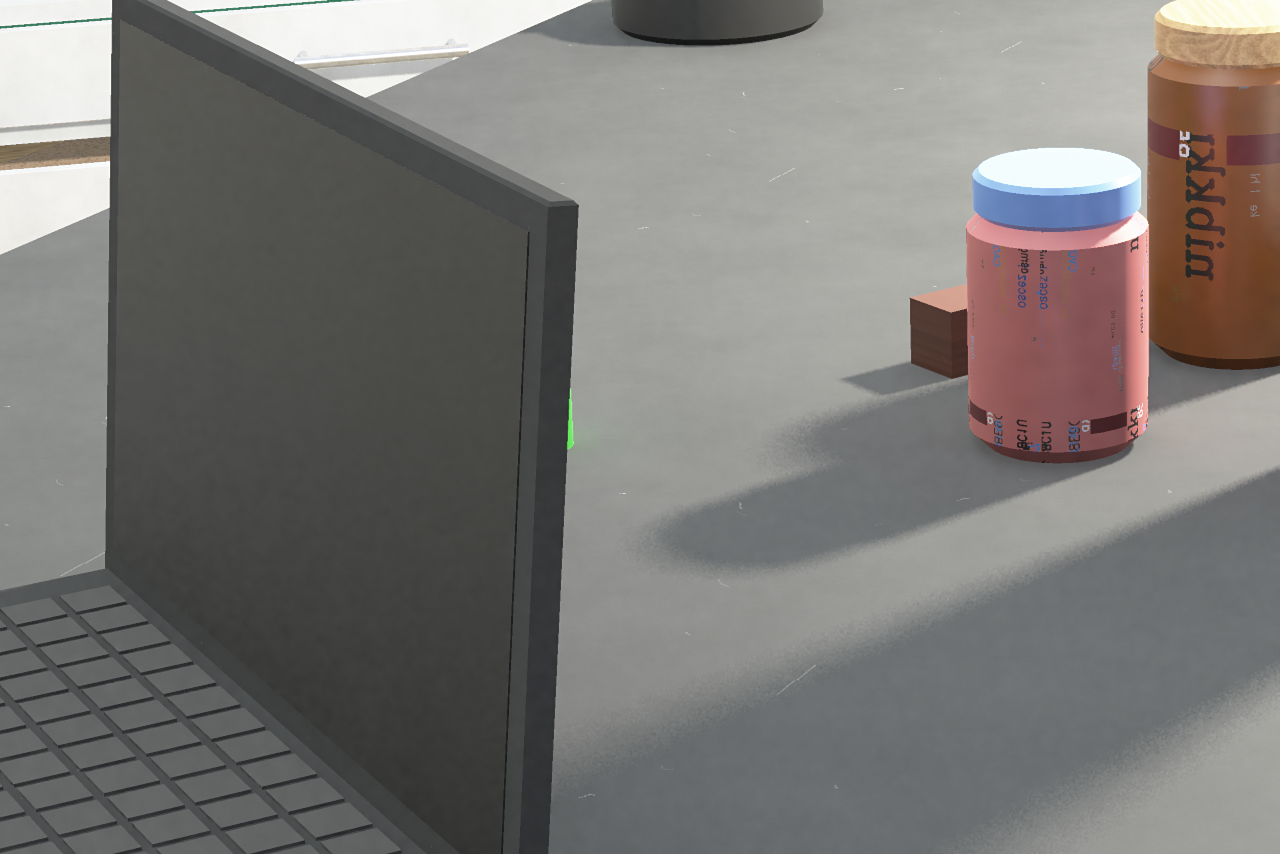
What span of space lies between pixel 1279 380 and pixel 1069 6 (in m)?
0.62

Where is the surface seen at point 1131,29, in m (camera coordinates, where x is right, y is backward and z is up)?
(0.244, -1.883, 0.198)

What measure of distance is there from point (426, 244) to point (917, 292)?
1.815ft

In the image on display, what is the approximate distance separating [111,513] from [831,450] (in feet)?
0.85

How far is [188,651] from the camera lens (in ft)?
3.65

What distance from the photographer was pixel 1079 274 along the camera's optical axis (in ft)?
4.09

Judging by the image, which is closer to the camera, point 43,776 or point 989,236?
point 43,776

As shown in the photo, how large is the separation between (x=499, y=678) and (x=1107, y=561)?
31.9 centimetres

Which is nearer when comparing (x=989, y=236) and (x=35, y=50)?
(x=989, y=236)

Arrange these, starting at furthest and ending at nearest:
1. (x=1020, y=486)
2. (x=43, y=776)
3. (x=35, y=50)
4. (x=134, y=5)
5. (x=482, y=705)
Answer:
(x=35, y=50) → (x=1020, y=486) → (x=134, y=5) → (x=43, y=776) → (x=482, y=705)

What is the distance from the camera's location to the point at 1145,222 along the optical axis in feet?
4.16

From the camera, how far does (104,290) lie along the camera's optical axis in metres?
1.52

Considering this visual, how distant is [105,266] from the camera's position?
1.55 meters

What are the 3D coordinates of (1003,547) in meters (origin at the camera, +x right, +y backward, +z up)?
(0.115, -1.201, -0.038)

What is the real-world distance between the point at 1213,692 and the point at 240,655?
0.28 metres

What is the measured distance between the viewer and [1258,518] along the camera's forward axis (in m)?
1.22

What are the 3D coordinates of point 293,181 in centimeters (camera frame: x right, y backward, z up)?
(-9.3, -101.6, 6.6)

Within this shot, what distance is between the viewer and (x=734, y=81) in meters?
1.81

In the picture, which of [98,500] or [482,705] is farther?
[98,500]

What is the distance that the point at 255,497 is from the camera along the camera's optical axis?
1.06 metres

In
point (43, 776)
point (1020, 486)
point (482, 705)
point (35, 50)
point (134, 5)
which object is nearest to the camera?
point (482, 705)

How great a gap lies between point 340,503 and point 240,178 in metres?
0.10

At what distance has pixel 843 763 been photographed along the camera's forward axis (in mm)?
1046
